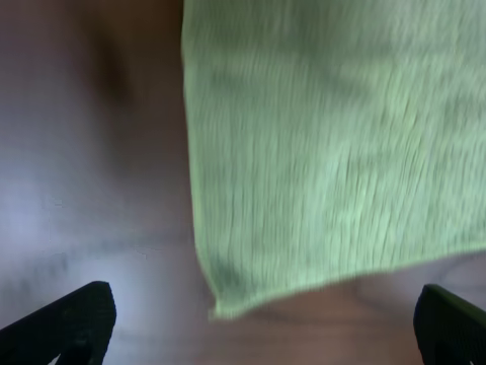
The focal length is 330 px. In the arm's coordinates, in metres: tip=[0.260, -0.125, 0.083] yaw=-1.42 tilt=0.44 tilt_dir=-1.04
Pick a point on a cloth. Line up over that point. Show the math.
Cloth: at (373, 104)
Where the gripper would land: (189, 197)
Gap right in the image: about 0.115 m
Gap up in the image: about 0.048 m
Image right, in the arm's axes = (cos(yaw), sin(yaw)) = (cos(-1.42), sin(-1.42)) = (0.150, -0.989)
Image up, in the arm's axes = (-sin(yaw), cos(yaw)) = (0.989, 0.150)
Move = gap right * image right + gap up * image up = 0.115 * (0.150, -0.989) + 0.048 * (0.989, 0.150) = (0.065, -0.107) m
Goal = tip + move = (0.260, -0.125) + (0.065, -0.107) = (0.325, -0.232) m
Length of the move = sqrt(0.065^2 + (-0.107)^2) = 0.125 m
Lined up before the move (within 0.02 m)? 0.125 >= 0.02, so no
